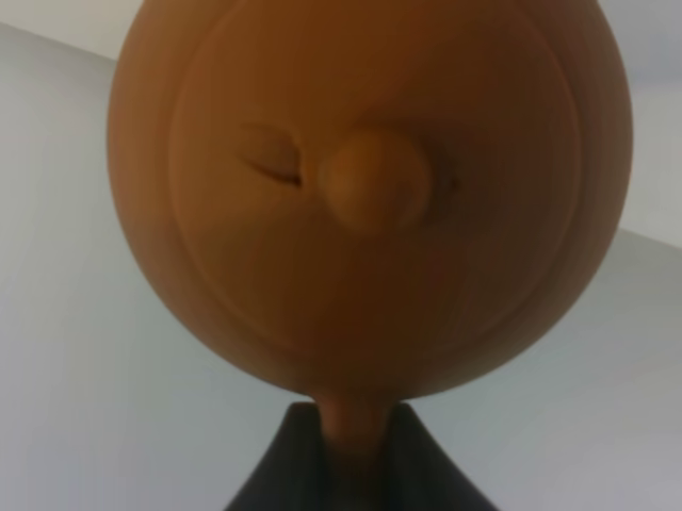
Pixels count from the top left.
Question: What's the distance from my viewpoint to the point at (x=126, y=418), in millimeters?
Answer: ~280 mm

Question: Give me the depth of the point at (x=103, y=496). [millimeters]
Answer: ~281 mm

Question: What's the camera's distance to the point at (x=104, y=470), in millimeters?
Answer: ~281 mm

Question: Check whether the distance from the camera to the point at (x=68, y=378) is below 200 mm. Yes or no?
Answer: no

